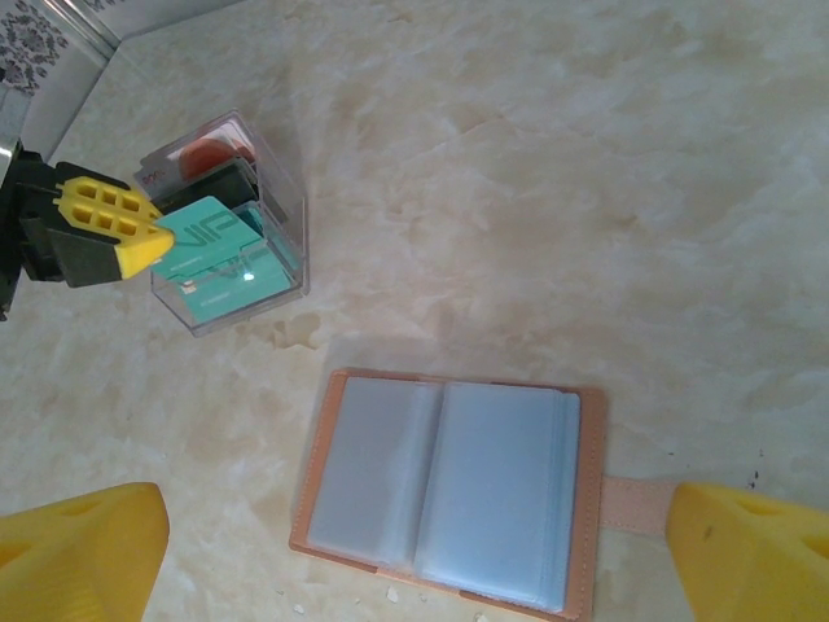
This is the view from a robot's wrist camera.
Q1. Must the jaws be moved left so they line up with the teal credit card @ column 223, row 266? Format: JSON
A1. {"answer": true}

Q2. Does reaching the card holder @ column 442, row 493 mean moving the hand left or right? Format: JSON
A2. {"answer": "right"}

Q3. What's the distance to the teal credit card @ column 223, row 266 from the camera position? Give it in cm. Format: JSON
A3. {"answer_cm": 36.0}

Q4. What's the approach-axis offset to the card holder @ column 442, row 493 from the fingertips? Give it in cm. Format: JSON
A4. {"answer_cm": 12.0}

